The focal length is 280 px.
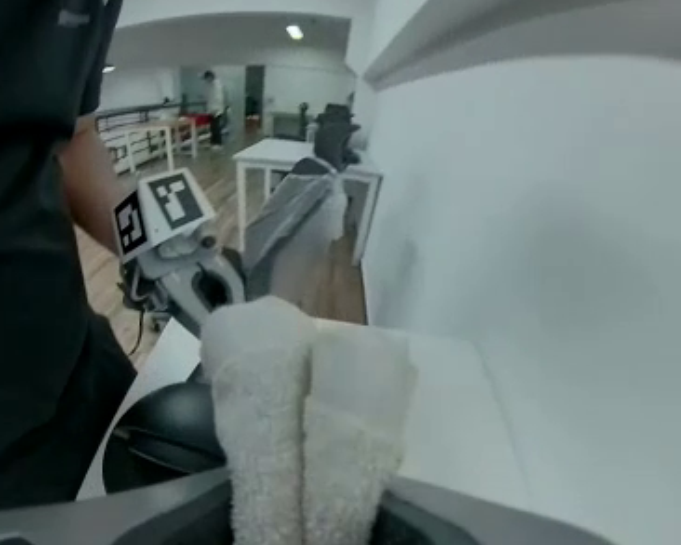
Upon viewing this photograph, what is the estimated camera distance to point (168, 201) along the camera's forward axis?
0.238m

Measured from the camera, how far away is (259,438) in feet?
0.219

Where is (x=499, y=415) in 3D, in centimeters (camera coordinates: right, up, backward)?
(27.4, -22.7, -40.6)

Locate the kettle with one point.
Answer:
(157,436)

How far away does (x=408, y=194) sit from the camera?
1289 millimetres

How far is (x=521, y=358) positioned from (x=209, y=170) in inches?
161.63

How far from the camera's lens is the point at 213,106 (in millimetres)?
4509

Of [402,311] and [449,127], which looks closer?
[449,127]

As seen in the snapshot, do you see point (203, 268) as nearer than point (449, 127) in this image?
Yes

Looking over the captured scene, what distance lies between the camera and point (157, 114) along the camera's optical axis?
3.979 metres

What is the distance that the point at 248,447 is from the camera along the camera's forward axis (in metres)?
0.066

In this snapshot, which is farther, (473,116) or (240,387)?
(473,116)

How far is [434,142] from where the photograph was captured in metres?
1.020

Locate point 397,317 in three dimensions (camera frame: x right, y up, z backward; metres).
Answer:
(0.238, -0.181, -1.158)

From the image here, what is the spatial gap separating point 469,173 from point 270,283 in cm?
74.9

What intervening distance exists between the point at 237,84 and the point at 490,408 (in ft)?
18.906

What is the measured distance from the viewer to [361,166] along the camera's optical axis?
1915mm

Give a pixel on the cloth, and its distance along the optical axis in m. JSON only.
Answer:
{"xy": [302, 447], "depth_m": 0.069}

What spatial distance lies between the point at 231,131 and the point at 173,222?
5.563 m
